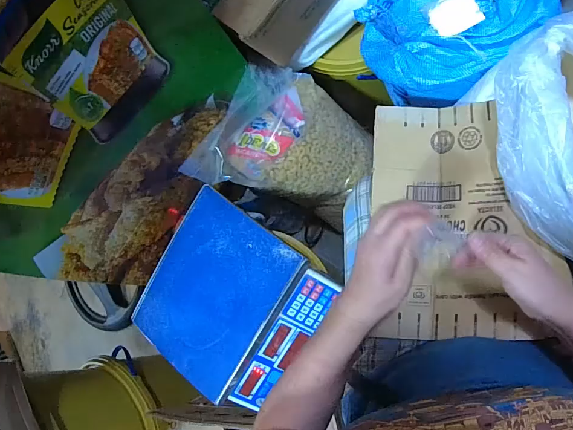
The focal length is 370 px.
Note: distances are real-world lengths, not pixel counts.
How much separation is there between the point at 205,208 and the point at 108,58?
0.313 metres

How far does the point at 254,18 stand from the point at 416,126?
0.292 m

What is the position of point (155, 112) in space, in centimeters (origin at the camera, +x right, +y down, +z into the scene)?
(-19.2, -13.4, 49.1)

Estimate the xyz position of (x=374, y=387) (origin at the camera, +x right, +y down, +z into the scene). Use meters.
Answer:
(0.093, 0.211, 0.408)

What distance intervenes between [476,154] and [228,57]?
391mm

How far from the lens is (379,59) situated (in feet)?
1.684

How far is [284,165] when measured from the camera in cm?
63.9

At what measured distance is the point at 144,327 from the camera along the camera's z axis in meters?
0.638

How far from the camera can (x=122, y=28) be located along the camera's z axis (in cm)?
36.0

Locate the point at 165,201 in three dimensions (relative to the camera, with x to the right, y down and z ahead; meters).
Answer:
(-0.214, -0.018, 0.632)

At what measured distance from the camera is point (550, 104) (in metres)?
0.337

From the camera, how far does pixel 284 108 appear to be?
24.81 inches

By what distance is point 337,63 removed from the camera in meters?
0.700

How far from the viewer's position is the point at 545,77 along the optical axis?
0.337 m

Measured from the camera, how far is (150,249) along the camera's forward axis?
679 mm
